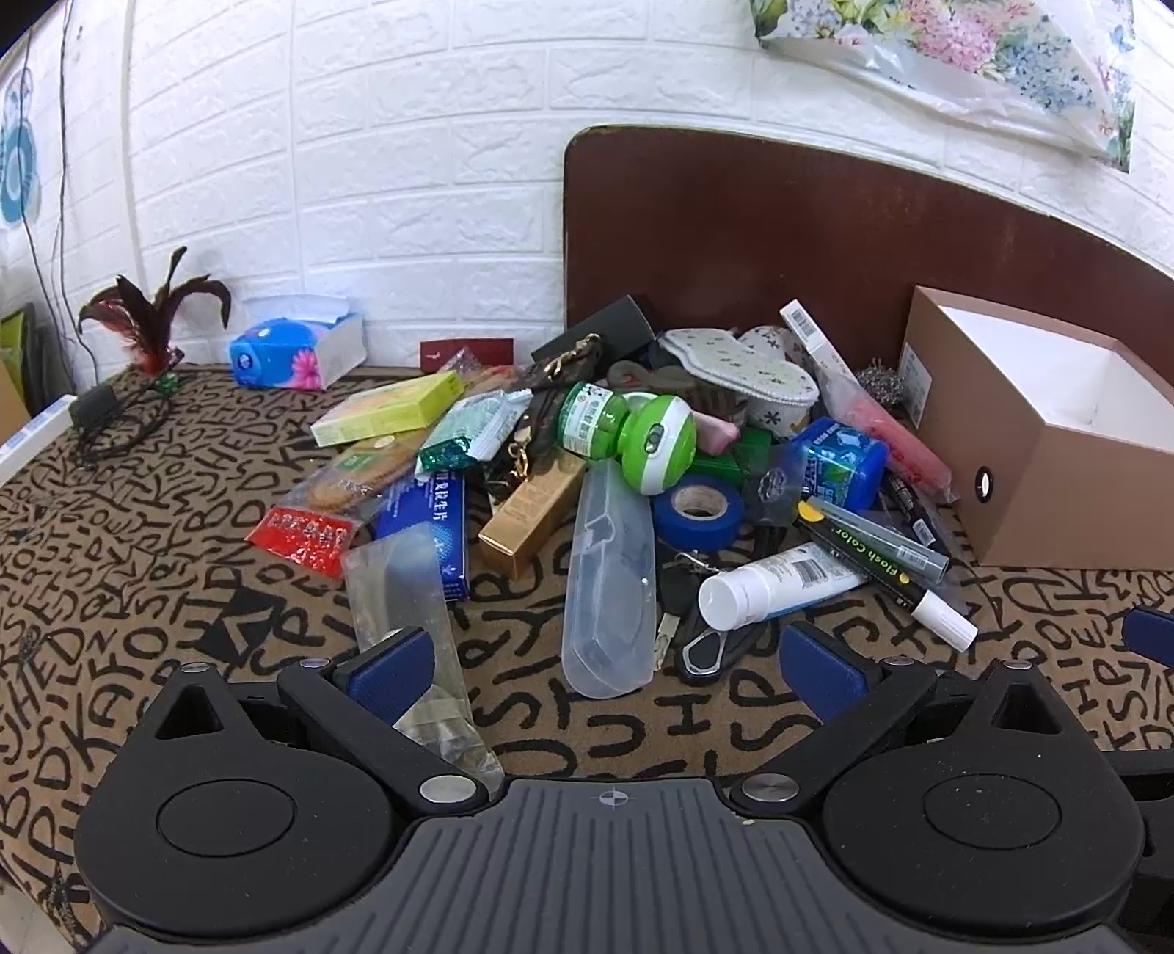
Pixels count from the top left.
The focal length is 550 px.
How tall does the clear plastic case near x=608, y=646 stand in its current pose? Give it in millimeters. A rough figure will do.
41
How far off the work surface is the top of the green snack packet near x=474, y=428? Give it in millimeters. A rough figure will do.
67
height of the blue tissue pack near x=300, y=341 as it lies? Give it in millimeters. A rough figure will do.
77
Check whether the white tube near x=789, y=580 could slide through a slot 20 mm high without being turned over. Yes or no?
No
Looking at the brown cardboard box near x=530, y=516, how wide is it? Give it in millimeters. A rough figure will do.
33
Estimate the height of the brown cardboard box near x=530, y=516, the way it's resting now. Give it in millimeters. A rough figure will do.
36
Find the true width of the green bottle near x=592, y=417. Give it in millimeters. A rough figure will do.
37
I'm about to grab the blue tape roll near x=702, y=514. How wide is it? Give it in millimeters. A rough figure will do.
56
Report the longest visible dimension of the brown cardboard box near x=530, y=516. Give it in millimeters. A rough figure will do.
89
